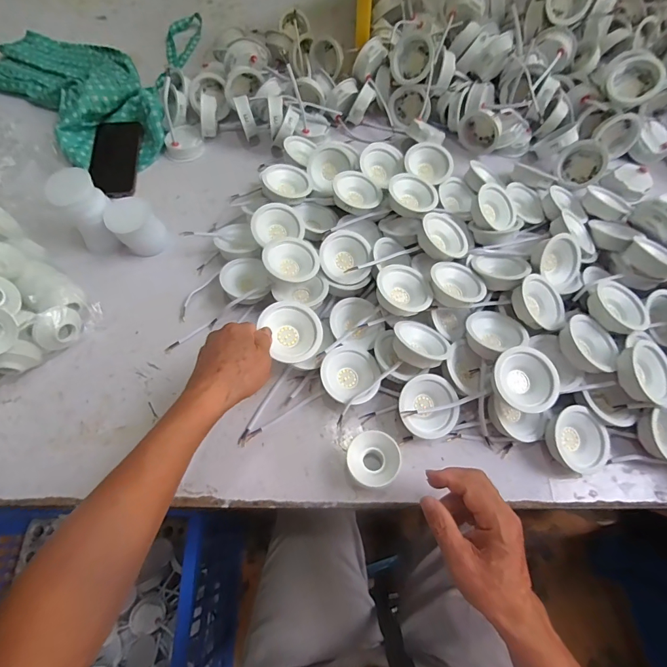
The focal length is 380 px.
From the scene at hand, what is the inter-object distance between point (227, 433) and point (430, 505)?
0.25 metres

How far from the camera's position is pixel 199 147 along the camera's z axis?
65.9cm

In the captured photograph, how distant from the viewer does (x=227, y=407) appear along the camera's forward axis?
33.1 cm

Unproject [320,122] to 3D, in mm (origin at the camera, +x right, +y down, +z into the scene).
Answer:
(-23, -367, 668)

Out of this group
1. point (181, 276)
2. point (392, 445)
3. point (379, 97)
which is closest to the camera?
point (392, 445)

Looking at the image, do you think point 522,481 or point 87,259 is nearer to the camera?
point 522,481

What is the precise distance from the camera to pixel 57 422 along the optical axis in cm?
46.9

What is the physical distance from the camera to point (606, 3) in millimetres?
657

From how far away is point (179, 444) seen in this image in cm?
30.7

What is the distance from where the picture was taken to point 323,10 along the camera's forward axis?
886mm

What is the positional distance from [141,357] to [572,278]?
579mm

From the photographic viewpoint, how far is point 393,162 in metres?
0.58

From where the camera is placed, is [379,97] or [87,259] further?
[379,97]

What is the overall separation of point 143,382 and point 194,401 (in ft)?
0.69

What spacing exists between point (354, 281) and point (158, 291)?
0.925 feet

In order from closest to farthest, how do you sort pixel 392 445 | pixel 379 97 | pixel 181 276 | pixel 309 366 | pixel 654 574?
pixel 392 445
pixel 309 366
pixel 181 276
pixel 379 97
pixel 654 574

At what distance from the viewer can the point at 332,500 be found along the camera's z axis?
1.401 feet

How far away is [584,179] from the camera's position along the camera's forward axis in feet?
2.00

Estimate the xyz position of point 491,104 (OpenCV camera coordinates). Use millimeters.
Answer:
(268, -390, 654)

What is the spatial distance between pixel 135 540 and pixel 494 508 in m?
0.29

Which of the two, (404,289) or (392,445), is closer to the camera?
(392,445)

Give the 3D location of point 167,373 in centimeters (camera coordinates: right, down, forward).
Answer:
(-21.5, 5.2, 49.8)

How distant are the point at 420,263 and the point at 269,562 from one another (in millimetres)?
460
